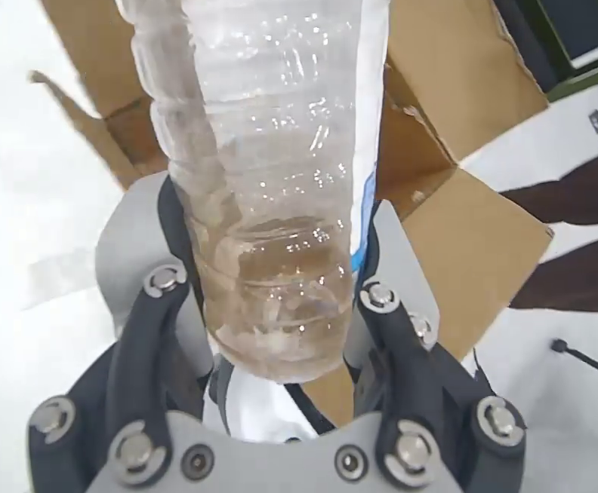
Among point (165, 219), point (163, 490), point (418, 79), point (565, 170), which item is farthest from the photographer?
point (565, 170)

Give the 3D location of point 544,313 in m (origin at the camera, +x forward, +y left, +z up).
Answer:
(1.639, -1.074, -0.293)

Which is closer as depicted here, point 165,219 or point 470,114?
point 165,219

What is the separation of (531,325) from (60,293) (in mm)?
1761

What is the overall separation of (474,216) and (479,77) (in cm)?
16.2

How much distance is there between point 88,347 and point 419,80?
0.485 meters

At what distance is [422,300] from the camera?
97 millimetres

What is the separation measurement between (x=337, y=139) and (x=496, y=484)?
0.076m

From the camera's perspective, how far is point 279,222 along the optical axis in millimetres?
98

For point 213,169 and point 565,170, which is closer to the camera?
point 213,169

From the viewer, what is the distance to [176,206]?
109 millimetres

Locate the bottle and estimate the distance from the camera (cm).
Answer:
(260, 93), 7.9 cm

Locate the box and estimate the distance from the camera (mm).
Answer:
[457,62], 396 mm

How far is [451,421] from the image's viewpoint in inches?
3.01

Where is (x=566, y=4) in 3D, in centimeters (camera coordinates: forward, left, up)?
(103.9, -83.6, 74.5)

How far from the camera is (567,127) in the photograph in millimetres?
1810

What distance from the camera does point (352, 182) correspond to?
0.097 m

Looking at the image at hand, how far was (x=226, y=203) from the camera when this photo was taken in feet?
0.314

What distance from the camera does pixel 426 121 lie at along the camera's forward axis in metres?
0.416
